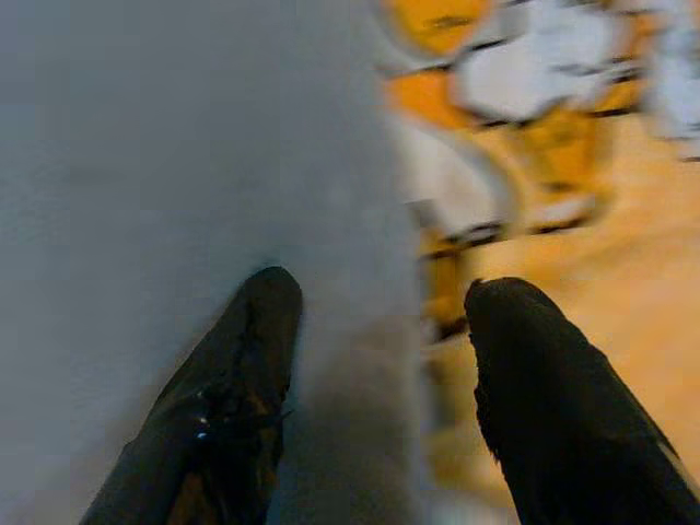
Query: the depth at the surface at 226,190? Measure in centimetres. A rough figure will do.
Result: 10cm
Query: Taking depth into account, what's the distance between the surface at 86,196 and the surface at 248,383? Measure in centimetres. A rough figure will do.
Result: 6cm
Query: Roughly how far is the surface at 533,364 from the surface at 341,118 in the actual scene? Measure in centimetres. A rough figure will do.
Result: 8cm
Query: Depth reading at the surface at 341,118? Measure in centimetres. A rough figure will do.
Result: 12cm
Query: Camera-to-surface at 248,383 range? Measure in centimetres. A rough figure will do.
Result: 7cm
Query: Less than 20cm from the camera: is that where the surface at 86,196 is? Return a boolean.
Result: true
Query: What's the camera's distance to the surface at 533,364? Measure in centimetres. A rough figure will do.
Result: 7cm
